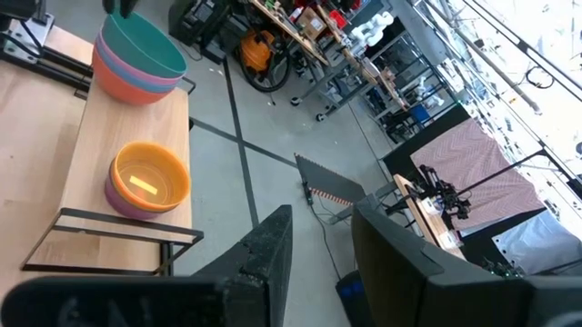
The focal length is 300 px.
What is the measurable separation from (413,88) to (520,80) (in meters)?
1.563

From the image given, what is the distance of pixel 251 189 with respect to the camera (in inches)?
89.95

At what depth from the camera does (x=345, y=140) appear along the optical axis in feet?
14.763

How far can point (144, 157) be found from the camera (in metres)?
0.478

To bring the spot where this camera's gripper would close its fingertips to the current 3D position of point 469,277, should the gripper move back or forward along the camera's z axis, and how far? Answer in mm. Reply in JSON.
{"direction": "back", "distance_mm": 52}

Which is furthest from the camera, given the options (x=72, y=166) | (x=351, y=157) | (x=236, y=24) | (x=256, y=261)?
(x=351, y=157)

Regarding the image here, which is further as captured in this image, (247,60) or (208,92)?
(247,60)

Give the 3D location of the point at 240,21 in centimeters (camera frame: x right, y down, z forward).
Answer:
(-50.2, -140.0, 285.0)

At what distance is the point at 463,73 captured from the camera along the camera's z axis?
16.310ft

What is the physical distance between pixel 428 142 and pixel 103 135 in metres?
4.921

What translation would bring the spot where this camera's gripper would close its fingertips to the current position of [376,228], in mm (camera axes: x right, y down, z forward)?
(13, -1, -26)

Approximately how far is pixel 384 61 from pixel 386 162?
6.098ft

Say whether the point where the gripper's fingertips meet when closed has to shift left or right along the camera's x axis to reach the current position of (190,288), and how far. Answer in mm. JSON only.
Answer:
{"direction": "left", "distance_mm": 23}

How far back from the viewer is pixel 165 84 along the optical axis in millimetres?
533

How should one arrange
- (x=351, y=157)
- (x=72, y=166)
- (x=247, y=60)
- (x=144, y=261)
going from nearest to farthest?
(x=72, y=166), (x=144, y=261), (x=247, y=60), (x=351, y=157)

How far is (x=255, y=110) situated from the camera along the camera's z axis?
3.025 m

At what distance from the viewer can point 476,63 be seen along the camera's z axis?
191.70 inches

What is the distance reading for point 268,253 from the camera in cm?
6.8

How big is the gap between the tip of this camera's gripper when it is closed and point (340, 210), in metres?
3.090

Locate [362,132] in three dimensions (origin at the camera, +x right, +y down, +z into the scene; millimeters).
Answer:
(1285, -610, 5410)

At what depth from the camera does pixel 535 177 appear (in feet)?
12.434

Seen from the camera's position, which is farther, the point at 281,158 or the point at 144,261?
the point at 281,158

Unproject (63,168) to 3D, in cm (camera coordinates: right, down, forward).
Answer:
(-44.0, 0.6, 56.1)

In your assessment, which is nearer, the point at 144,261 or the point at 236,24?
the point at 144,261

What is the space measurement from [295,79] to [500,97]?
10.590 ft

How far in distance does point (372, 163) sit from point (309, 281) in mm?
3044

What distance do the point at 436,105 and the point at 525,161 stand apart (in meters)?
2.914
